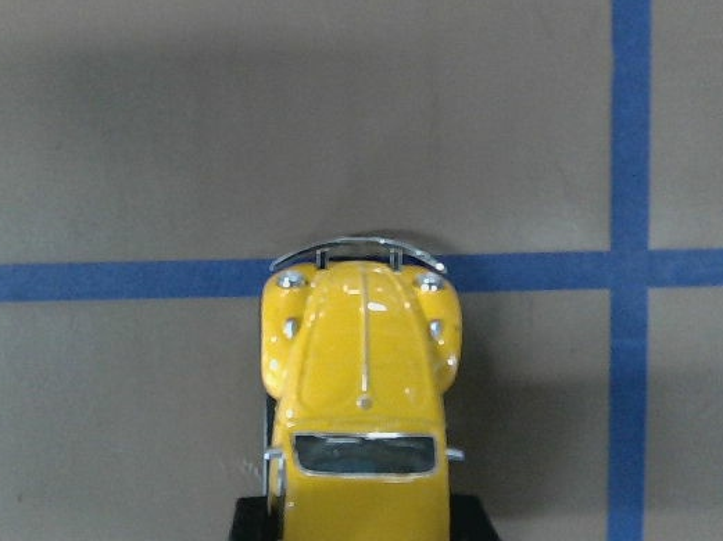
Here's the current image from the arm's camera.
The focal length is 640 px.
- range to the yellow beetle car @ 361,316 from gripper tips: 5.6 centimeters
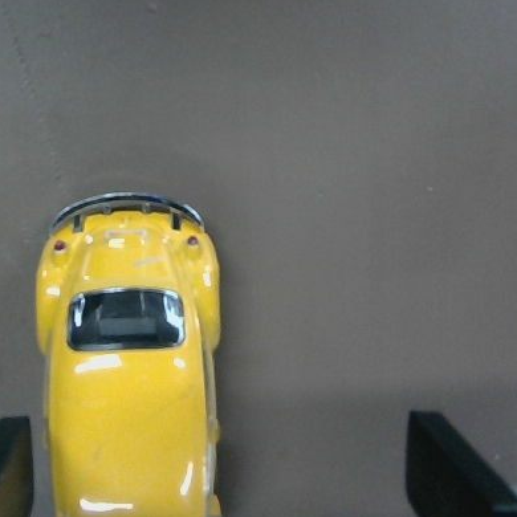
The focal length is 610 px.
- range to the yellow beetle car @ 127,292 from gripper tips: 4.7 centimeters
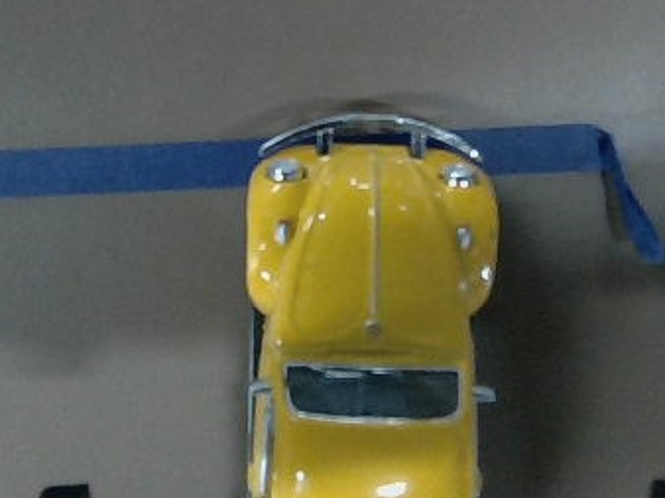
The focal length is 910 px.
- range to the yellow beetle car @ 370,205 from gripper tips: 5.1 centimeters
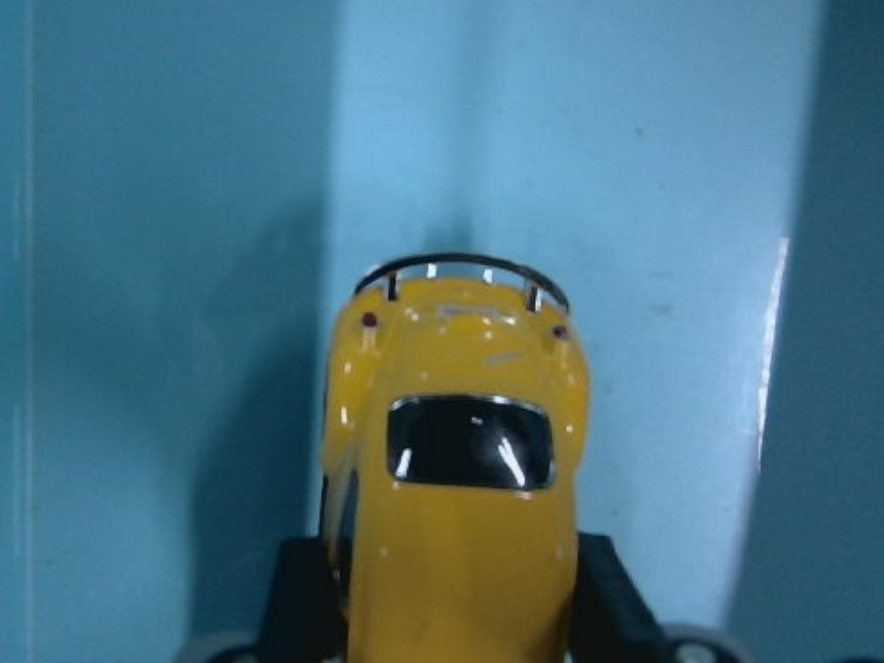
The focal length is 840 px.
- range to the yellow beetle car @ 456,389 from gripper tips: 4.9 centimeters
